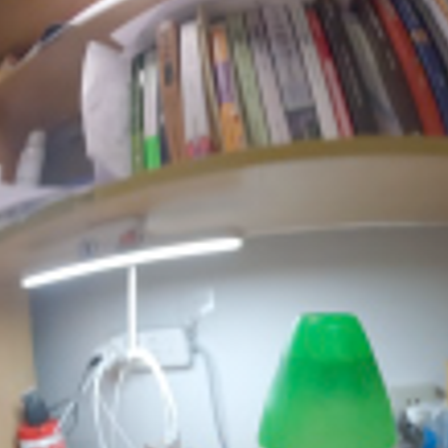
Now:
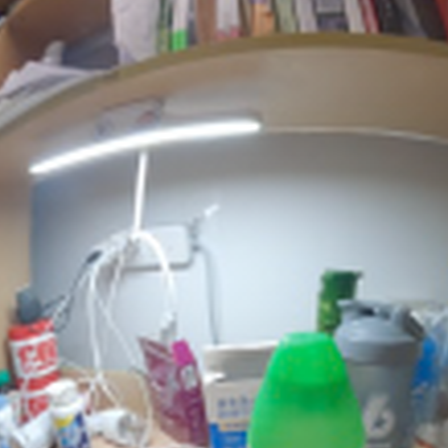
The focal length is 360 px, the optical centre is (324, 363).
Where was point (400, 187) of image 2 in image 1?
[391, 274]
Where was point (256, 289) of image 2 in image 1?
[258, 390]
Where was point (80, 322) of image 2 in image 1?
[87, 426]
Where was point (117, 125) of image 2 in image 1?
[102, 242]
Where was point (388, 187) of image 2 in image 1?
[379, 275]
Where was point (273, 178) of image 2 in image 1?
[265, 277]
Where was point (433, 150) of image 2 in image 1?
[420, 230]
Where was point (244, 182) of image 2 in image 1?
[237, 283]
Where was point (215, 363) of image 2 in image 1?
out of view
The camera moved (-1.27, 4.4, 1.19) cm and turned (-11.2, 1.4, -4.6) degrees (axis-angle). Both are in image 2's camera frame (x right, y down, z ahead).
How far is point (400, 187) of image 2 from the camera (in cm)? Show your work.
Match in image 1: (391, 274)
Lens distortion: too large to triangulate
Depth ~ 58.0 cm
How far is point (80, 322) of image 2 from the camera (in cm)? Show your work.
Match in image 1: (87, 426)
Lens distortion: too large to triangulate
Depth ~ 63.6 cm
